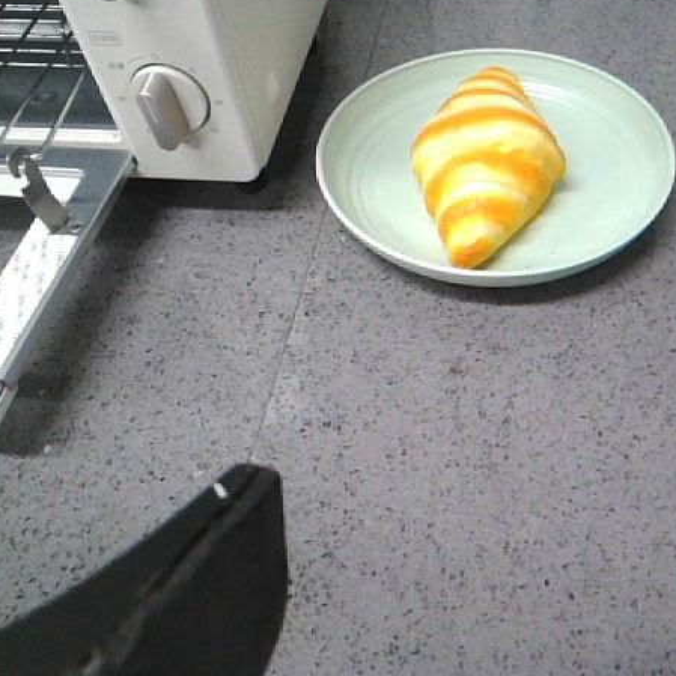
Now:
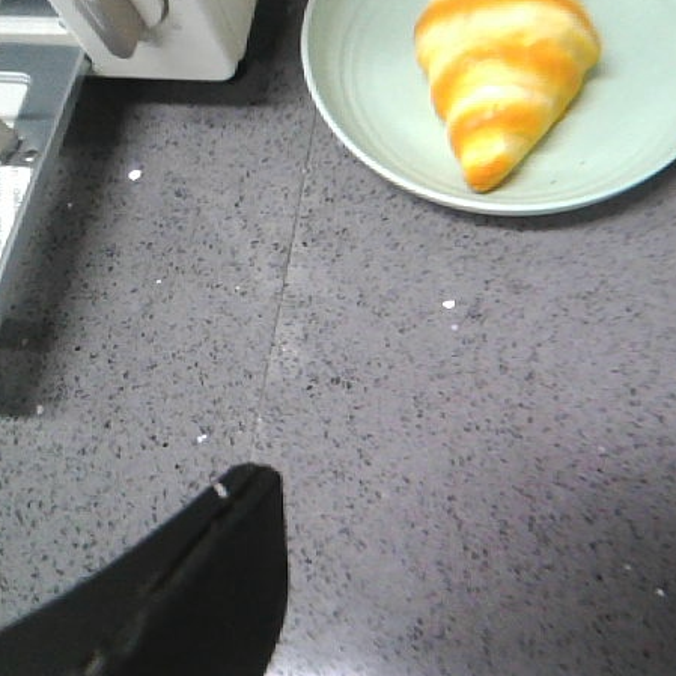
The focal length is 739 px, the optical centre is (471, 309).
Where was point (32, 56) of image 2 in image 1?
[88, 157]
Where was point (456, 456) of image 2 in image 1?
[437, 489]
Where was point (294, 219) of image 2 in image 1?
[298, 295]
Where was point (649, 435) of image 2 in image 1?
[616, 470]
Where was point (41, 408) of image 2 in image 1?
[48, 448]
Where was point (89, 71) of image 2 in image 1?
[133, 172]
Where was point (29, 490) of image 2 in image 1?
[26, 518]
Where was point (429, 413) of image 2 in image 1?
[413, 451]
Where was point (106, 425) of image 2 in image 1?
[108, 462]
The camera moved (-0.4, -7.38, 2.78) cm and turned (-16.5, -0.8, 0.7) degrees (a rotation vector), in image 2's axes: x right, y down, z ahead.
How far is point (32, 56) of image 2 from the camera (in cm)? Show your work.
In image 1: (88, 157)
Lens distortion: small
Without the rotation = (88, 157) rotated by (16.5, 0.8, -0.7) degrees = (57, -78)
Parallax in y = -78 − 56 = -134 px
Pixels from centre = -78 − 309 = -387 px
Depth = (focal length × move down − pixels from centre × move ahead) ÷ parallax = (739 × (-7.38) − (-387) × 2.78) ÷ (-134) = (-5453.82 − (-1075.86)) ÷ (-134) = -4377.96 ÷ (-134) = 32.7 cm
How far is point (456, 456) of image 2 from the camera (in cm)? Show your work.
In image 1: (437, 489)
Lens distortion: small
Without the rotation = (437, 489) rotated by (16.5, 0.8, -0.7) degrees = (449, 273)
Parallax in y = 273 − 456 = -183 px
Pixels from centre = 273 − 309 = -36 px
Depth = (focal length × move down − pixels from centre × move ahead) ÷ parallax = (739 × (-7.38) − (-36) × 2.78) ÷ (-183) = (-5453.82 − (-100.08)) ÷ (-183) = -5353.74 ÷ (-183) = 29.3 cm
